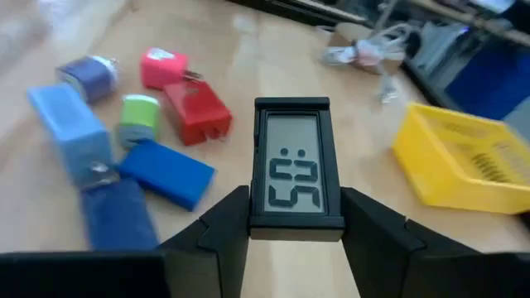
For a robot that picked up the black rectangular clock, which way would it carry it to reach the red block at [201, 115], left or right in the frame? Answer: left
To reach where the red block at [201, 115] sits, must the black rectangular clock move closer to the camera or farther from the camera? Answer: farther
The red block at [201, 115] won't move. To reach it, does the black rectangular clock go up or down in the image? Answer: up
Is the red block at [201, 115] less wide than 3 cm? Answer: no
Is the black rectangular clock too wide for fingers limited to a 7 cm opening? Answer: no
